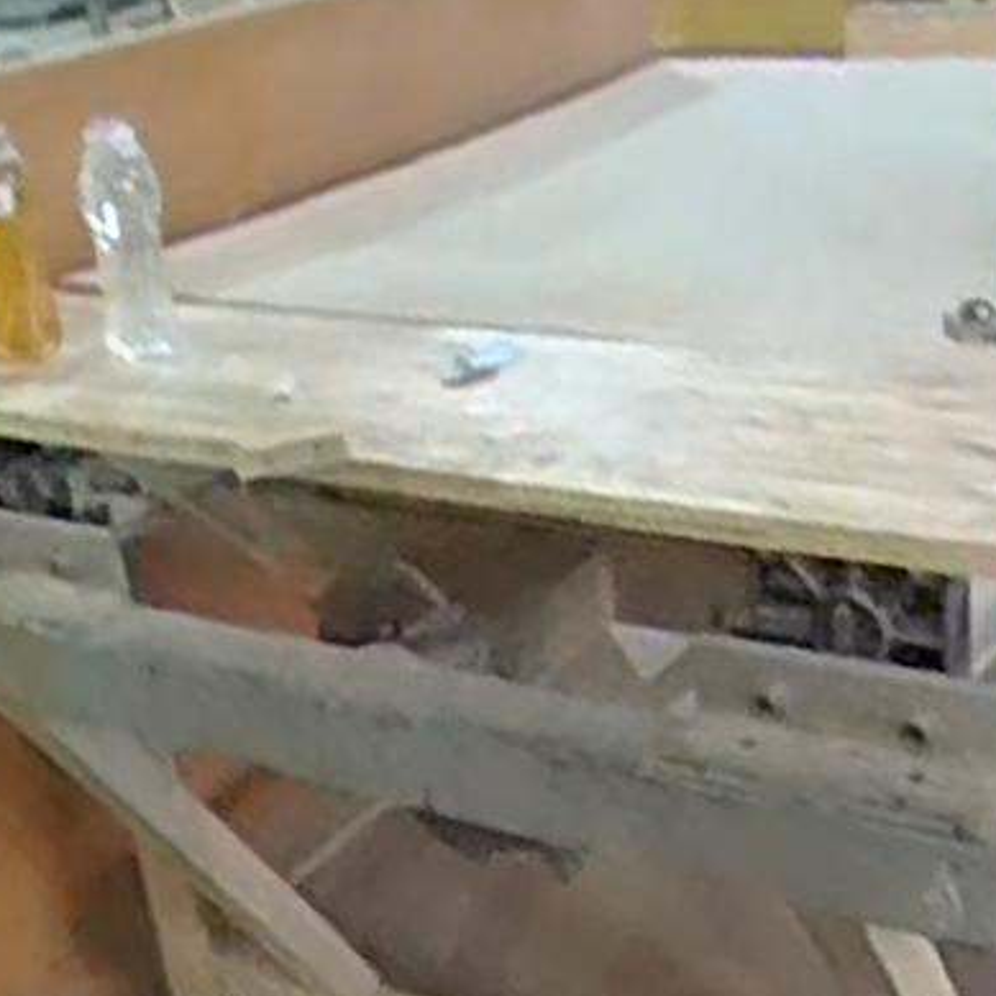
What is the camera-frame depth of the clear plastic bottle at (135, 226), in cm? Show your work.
Opposite edges: (111, 117), (140, 364)
Actual size across the line of sight ≈ 20.1 cm
Size in pixels = √((140 − 111)² + (364 − 117)²) = 249 px
Focal length ≈ 1860 px
Depth = focal length × actual size / size in pixels = 1860 × 20.1 / 249 = 150.1 cm
